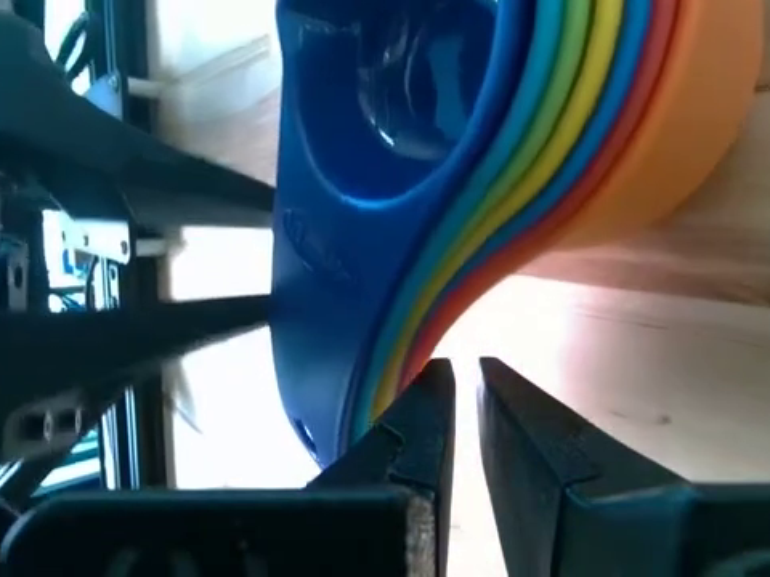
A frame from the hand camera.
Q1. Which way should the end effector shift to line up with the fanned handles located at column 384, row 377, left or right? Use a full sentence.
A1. In this image, the fanned handles located at column 384, row 377 sits on the gripper's left.

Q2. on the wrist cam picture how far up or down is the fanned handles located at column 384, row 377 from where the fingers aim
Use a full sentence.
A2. From the hand camera's perspective, the fanned handles located at column 384, row 377 is offset from the gripper centerline by 0.006 meters up.

